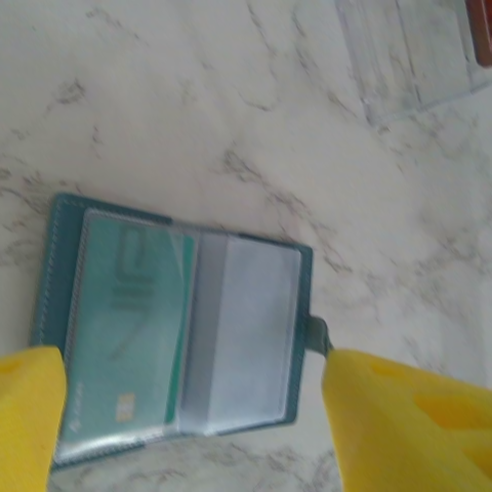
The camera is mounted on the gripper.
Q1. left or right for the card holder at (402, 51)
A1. Right

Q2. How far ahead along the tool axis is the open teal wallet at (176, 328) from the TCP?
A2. 0.07 metres

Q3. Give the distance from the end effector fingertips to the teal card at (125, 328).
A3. 0.07 metres

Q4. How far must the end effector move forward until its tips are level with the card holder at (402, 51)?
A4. 0.27 metres

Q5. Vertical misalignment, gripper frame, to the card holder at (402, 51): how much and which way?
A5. Up 0.05 metres

